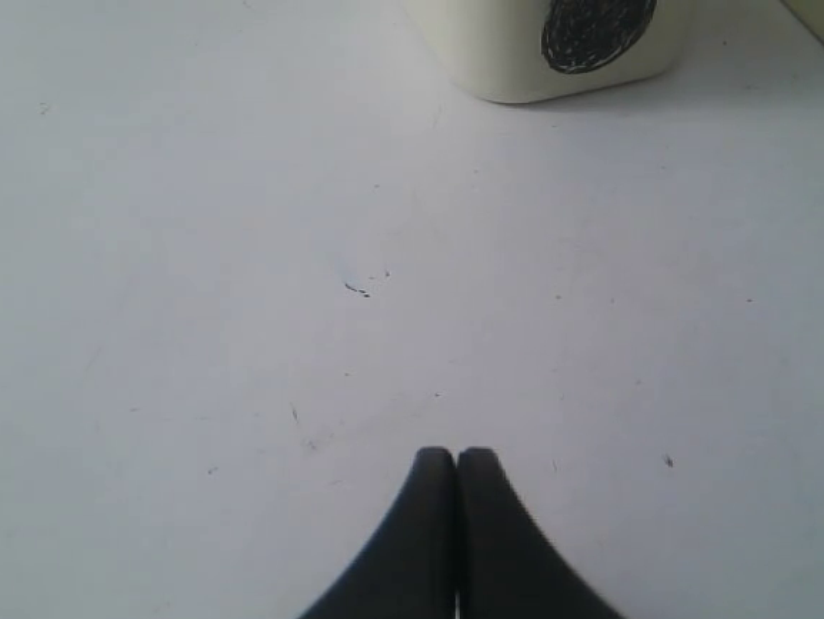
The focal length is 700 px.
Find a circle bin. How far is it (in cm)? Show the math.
Location: (506, 57)
Edge pixels: (436, 52), (677, 52)
Apparent size = 677 - 436 = 241 px
Physical size: about 14.3 cm
Distance = focal length * physical size / apparent size = 700 * 14.3 / 241 = 41.5 cm
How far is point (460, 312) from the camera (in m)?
0.30
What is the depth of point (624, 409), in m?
0.26
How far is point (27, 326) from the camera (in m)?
0.29
